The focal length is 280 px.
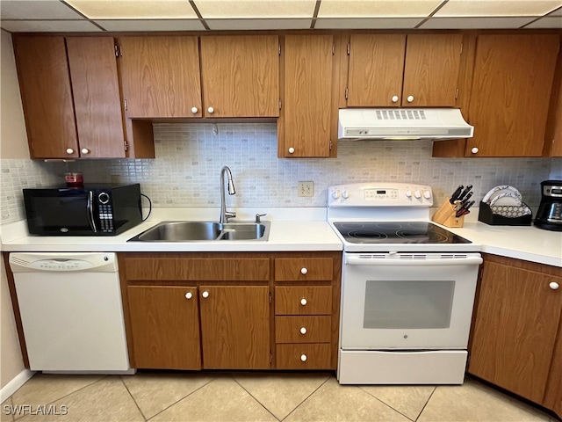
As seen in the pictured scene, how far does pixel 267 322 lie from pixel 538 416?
1521mm

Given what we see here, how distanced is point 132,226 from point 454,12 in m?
2.22

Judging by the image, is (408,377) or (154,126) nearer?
(408,377)

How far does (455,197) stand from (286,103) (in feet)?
4.15

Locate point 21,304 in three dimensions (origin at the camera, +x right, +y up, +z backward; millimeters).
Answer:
(-1472, -530, -1603)

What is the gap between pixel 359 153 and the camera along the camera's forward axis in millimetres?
2021

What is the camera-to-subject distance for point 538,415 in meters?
1.51

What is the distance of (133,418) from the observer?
58.6 inches

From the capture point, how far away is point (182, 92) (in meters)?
1.65

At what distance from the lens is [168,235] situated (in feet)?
6.57

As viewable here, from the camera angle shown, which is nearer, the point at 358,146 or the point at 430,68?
the point at 430,68

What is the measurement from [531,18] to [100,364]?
10.1 ft

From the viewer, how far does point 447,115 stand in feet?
5.41

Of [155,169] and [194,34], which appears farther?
[155,169]

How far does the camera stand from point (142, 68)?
1629mm

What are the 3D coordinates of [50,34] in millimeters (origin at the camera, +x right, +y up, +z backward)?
(-1306, 997, -1601)

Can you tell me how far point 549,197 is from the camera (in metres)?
1.78

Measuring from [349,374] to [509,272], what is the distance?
40.4 inches

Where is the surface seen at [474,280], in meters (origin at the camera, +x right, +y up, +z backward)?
(1.05, -0.38, -1.53)

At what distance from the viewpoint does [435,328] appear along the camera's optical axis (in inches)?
62.9

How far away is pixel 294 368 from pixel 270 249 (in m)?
0.77
